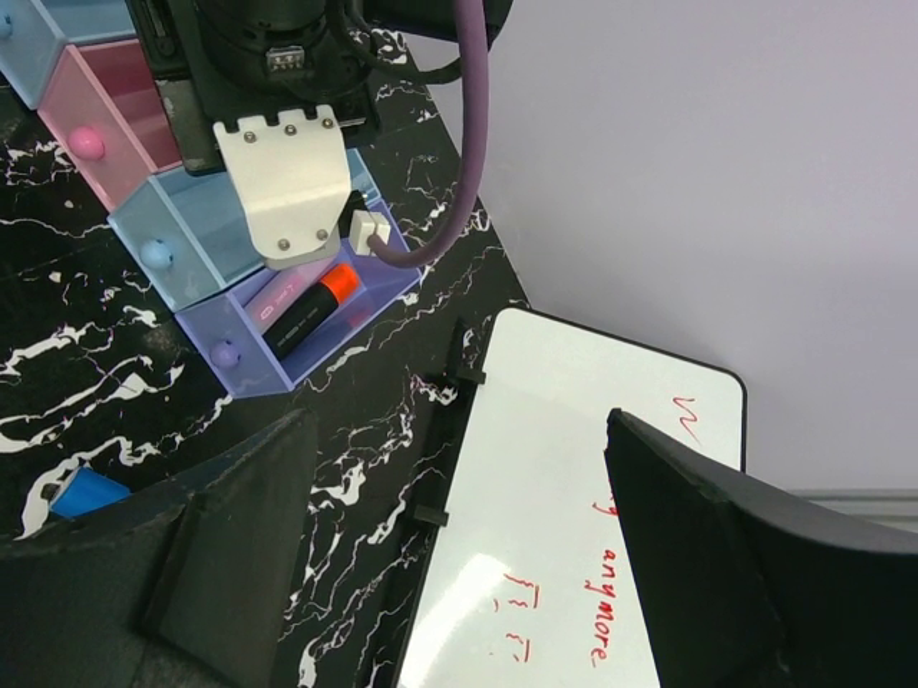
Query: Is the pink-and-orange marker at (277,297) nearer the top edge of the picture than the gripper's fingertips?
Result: yes
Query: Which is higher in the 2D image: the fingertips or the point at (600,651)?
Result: the fingertips
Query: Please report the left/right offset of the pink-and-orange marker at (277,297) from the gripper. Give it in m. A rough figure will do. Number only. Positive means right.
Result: -0.14
